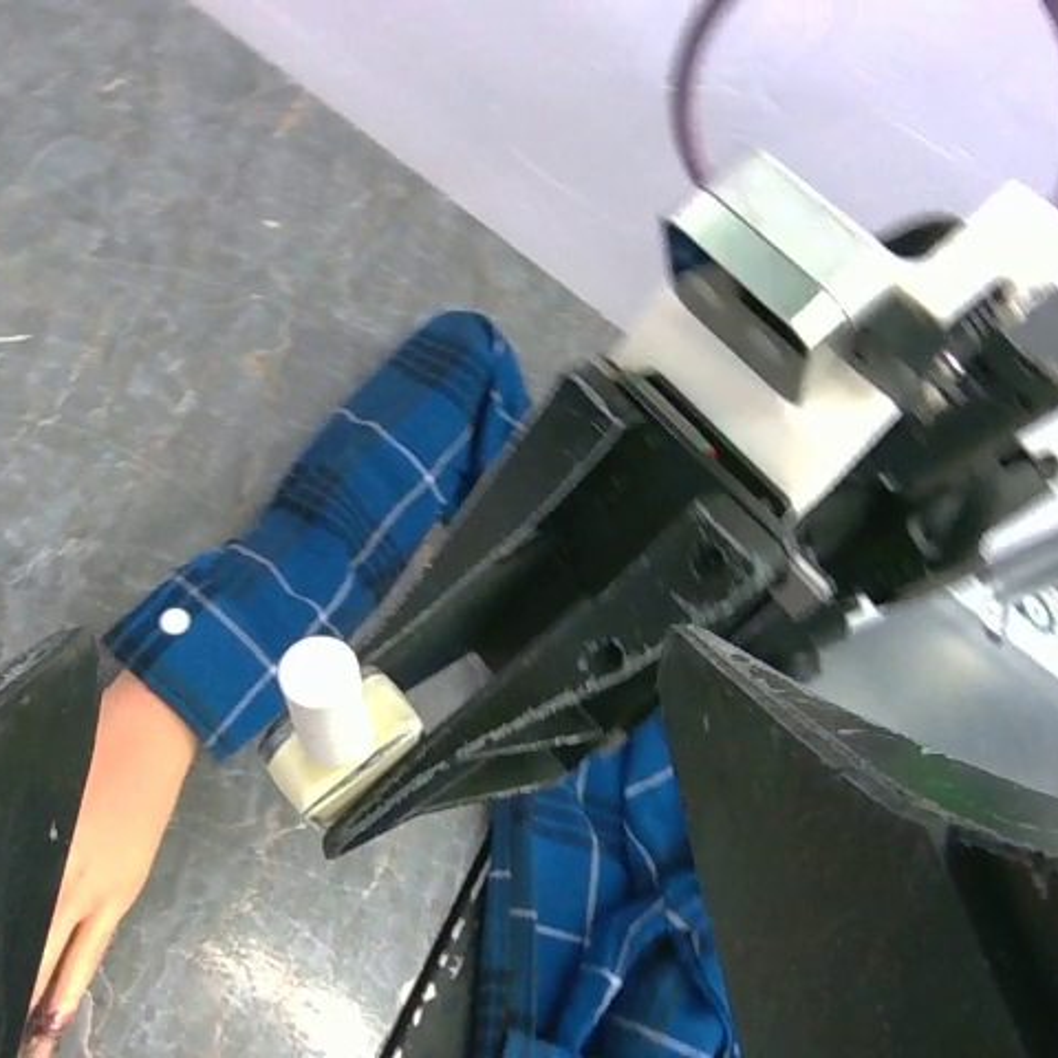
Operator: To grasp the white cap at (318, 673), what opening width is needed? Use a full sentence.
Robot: The real-world width of the white cap at (318, 673) is close to 1.6 cm.
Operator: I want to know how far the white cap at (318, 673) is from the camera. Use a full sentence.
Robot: The z-distance from the camera to the white cap at (318, 673) is 19.0 cm.
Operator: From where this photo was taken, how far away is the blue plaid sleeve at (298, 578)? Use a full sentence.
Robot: Measured from the camera, the blue plaid sleeve at (298, 578) is 48.0 cm away.
